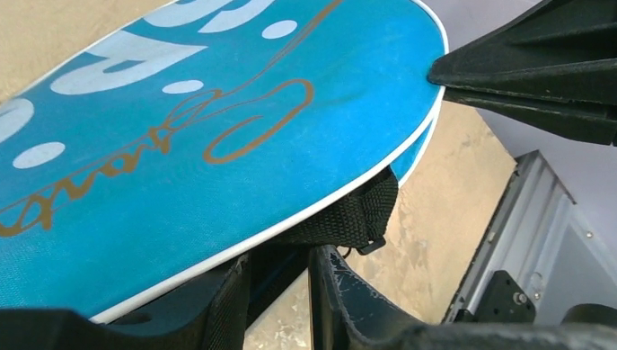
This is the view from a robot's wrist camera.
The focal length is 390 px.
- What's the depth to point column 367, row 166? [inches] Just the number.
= 6
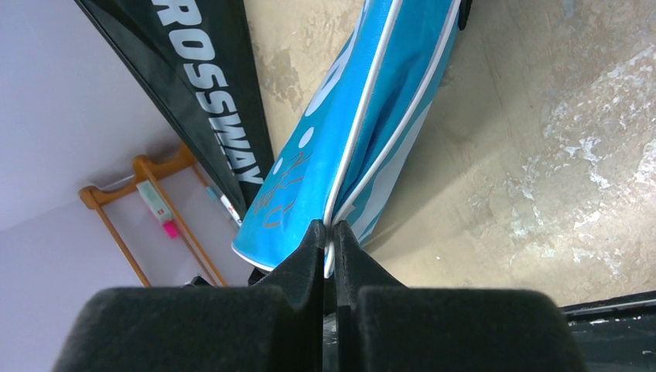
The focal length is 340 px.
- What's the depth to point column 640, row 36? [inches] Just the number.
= 8
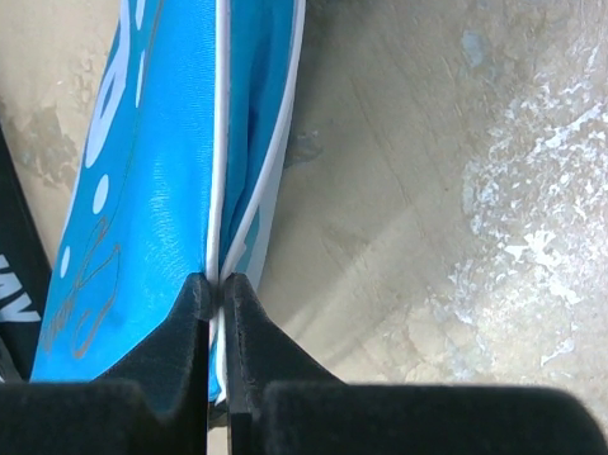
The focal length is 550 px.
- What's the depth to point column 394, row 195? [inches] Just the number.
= 12
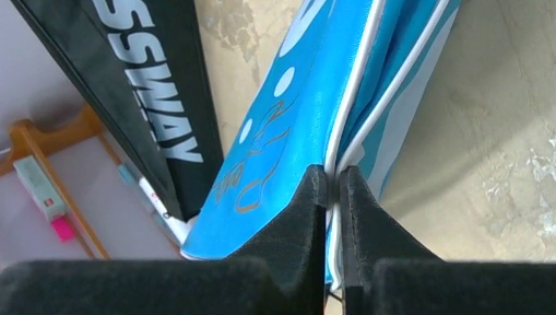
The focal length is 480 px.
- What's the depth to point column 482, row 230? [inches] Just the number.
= 15
